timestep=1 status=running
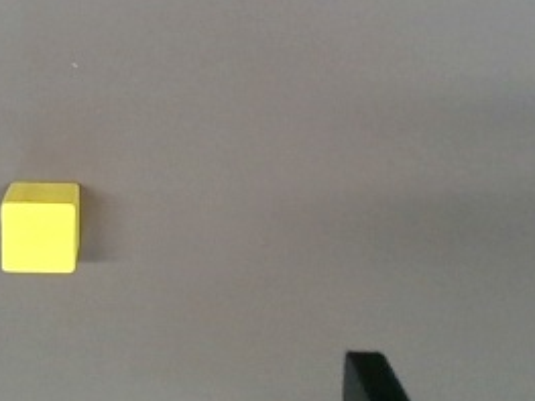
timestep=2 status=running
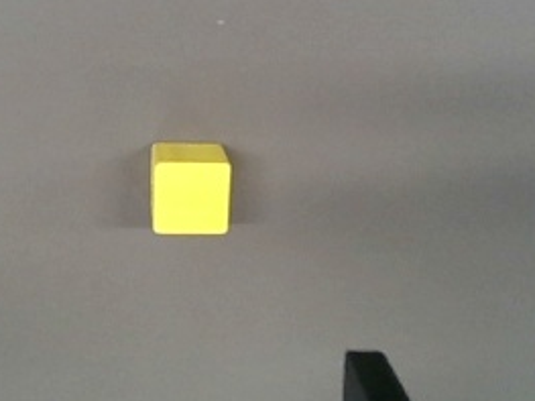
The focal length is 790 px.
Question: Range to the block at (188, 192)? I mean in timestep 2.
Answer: 516 mm.

